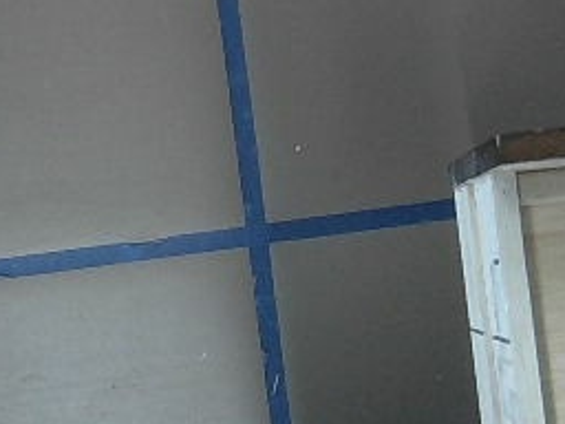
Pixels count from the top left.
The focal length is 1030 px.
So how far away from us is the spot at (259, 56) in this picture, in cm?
Around 48.9 centimeters
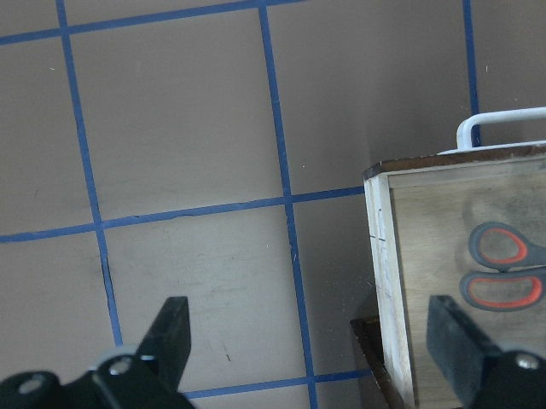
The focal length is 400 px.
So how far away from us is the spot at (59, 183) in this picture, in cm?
Around 49.3 centimeters
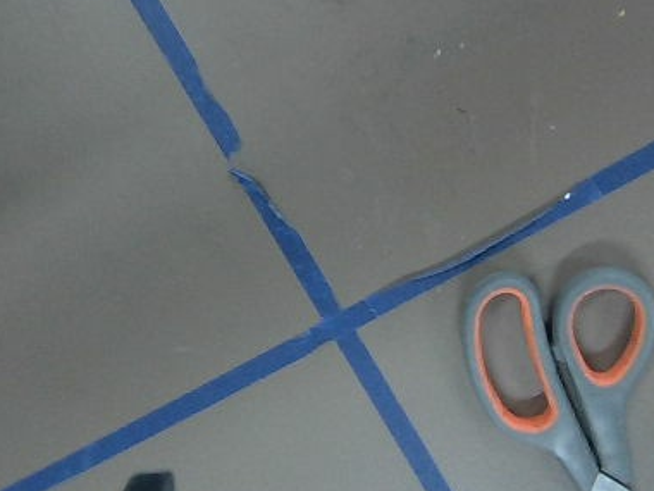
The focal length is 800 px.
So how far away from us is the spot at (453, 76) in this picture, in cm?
Around 30.7 centimeters
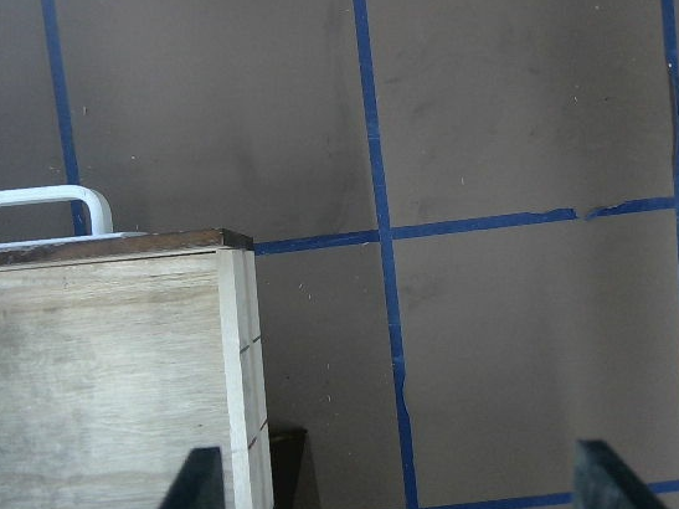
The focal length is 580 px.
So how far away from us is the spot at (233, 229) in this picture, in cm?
Around 46.6 centimeters
